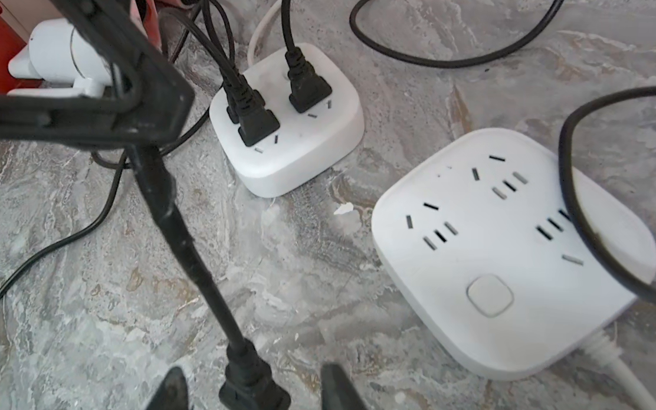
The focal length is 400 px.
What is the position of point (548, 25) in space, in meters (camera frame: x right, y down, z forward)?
(0.148, -0.117, 0.292)

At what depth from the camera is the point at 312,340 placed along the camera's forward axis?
0.231 meters

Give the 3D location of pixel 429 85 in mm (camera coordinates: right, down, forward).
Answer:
(69, -80, 291)

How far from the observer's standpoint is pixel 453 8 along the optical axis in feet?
1.047

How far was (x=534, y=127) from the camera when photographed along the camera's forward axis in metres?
0.260

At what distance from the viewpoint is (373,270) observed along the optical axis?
0.241m

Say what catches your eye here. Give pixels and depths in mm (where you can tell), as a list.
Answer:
- white power strip (296, 157): 253 mm
- black plug (258, 402)

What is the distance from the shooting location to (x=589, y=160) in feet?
0.804

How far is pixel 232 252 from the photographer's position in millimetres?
266

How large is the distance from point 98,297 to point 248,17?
275mm

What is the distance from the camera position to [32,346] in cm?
26.5

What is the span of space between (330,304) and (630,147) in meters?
0.180

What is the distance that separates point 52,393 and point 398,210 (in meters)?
0.248

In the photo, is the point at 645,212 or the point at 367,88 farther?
the point at 367,88

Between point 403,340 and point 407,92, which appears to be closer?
point 403,340

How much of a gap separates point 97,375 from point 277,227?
0.483 ft

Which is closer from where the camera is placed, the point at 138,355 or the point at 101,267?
the point at 138,355

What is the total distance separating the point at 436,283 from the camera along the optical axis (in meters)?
0.201
